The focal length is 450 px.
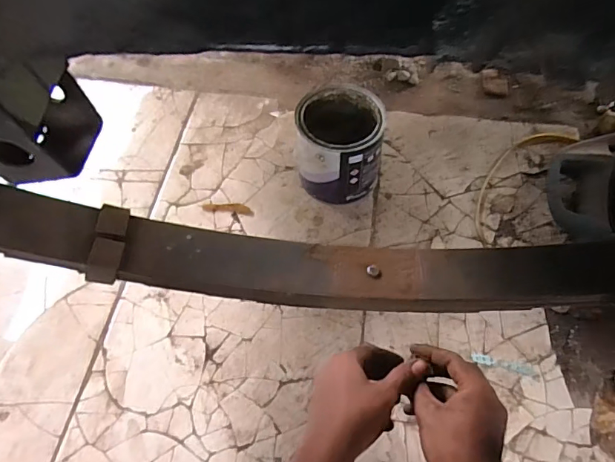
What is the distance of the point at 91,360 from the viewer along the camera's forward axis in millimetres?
703

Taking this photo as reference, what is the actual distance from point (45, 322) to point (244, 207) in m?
0.351

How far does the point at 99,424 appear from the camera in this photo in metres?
0.659

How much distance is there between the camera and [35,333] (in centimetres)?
72.2

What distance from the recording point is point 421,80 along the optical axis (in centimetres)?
93.1

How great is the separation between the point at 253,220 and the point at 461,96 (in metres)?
0.494

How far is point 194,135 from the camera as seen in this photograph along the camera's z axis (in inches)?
35.41

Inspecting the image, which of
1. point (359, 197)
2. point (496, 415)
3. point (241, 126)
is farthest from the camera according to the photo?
point (241, 126)

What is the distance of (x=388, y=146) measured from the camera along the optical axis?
2.823 feet

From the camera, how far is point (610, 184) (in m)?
0.711

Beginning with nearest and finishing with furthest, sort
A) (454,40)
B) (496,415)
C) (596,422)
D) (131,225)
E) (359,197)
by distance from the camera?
(454,40), (496,415), (131,225), (596,422), (359,197)

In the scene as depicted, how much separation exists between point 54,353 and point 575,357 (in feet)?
2.592

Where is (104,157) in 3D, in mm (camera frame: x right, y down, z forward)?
(-366, -134, 858)

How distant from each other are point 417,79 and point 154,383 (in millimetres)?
745

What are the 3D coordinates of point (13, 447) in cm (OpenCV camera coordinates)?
(-39.0, 28.9, 64.1)

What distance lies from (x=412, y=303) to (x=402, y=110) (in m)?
0.525

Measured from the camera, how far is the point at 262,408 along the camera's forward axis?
66.0cm

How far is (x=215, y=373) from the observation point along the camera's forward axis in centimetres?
69.0

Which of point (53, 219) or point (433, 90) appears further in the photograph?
point (433, 90)

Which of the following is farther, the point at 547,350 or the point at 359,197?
the point at 359,197

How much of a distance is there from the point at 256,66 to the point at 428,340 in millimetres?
663

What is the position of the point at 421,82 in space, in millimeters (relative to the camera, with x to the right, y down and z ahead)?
(238, -311, 931)

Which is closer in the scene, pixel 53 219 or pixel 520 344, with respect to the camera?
pixel 53 219
